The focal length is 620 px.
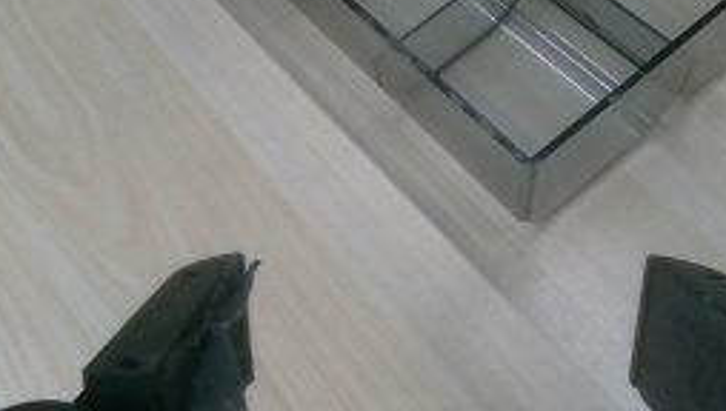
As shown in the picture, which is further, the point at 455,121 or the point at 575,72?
the point at 575,72

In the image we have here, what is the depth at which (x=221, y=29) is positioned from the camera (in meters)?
0.230

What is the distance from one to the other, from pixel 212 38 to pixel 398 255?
109 millimetres

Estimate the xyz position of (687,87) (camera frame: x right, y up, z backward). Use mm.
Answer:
(92, 34, -175)

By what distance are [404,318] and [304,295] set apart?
31 millimetres

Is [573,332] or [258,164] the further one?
[258,164]

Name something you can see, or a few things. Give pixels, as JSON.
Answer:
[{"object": "clear box", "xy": [581, 38]}]

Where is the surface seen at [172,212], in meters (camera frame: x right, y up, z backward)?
(-0.061, -0.003, -0.203)

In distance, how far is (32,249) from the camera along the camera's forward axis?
0.206 m

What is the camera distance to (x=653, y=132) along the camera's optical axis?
184mm

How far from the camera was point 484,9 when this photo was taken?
0.205 meters

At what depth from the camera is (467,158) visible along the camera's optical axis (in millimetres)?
174

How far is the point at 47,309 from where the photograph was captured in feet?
0.644

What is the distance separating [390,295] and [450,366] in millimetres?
27

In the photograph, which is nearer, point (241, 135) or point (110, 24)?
point (241, 135)

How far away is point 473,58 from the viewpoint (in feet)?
0.664

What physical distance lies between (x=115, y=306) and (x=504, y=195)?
0.122 m

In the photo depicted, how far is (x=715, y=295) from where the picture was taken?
0.269ft
